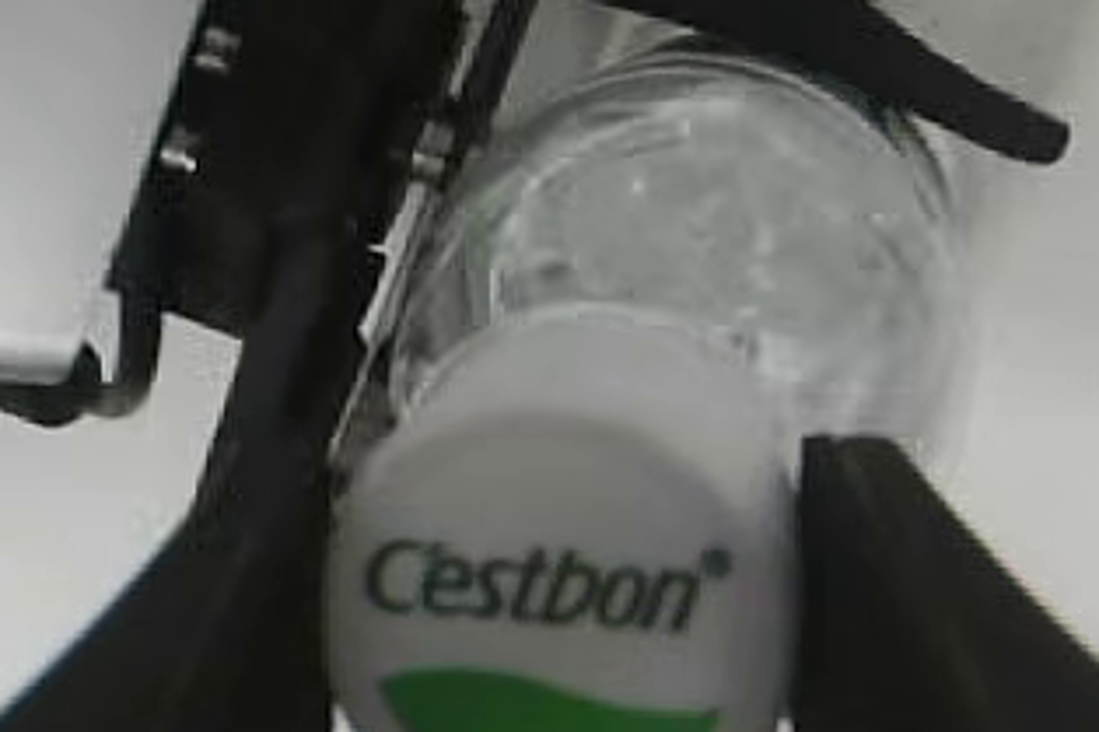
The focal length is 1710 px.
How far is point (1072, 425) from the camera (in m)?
0.261
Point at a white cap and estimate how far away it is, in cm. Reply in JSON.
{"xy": [565, 548], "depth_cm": 10.5}
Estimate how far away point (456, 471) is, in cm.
10.6
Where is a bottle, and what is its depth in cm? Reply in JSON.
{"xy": [621, 709], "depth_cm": 10.6}
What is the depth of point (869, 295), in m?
0.152
